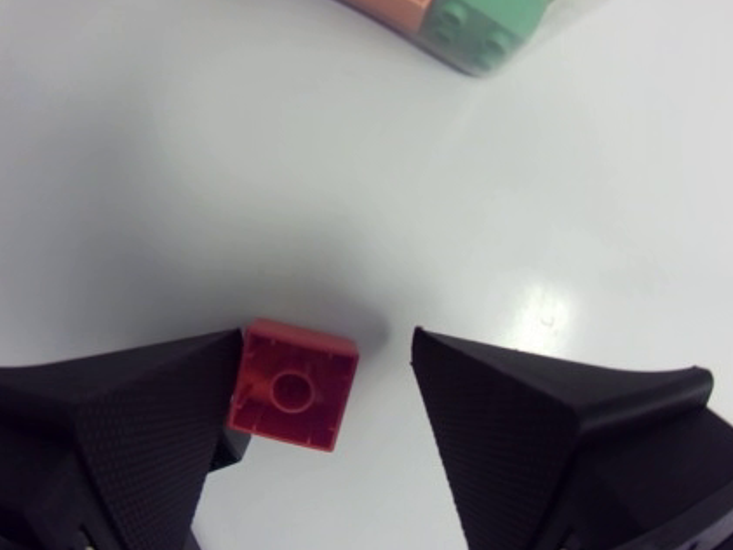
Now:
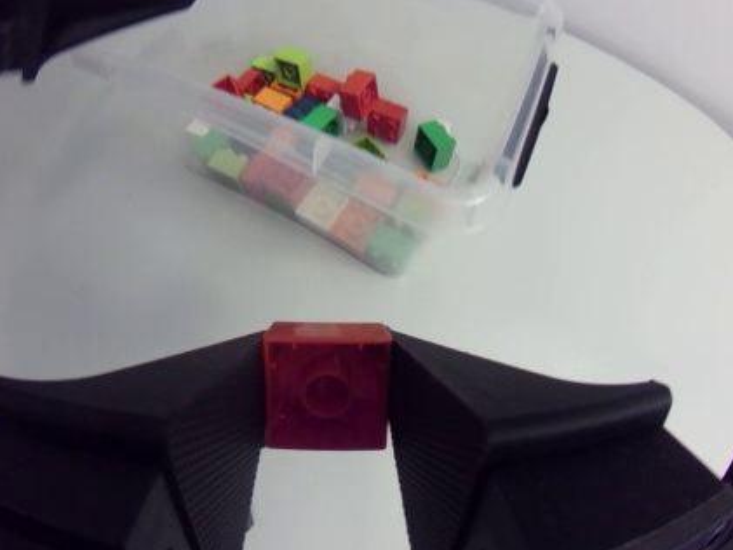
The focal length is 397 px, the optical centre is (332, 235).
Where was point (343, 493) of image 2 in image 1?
[369, 525]
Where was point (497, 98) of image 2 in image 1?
out of view
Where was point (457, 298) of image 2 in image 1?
[591, 139]
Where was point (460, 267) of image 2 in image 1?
[591, 82]
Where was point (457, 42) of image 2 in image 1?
out of view
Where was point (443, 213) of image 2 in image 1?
moved
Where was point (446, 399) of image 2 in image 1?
on the gripper
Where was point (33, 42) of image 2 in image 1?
out of view
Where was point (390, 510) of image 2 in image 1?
[450, 543]
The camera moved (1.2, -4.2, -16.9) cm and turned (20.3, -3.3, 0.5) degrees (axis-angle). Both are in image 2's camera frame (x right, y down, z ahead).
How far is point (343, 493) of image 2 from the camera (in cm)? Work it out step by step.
Match in image 1: (369, 525)
Lens distortion: too large to triangulate
Estimated depth ≈ 24.3 cm
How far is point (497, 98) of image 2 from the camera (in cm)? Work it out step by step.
Match in image 1: out of view, so can't triangulate
Estimated depth ≈ 37.7 cm
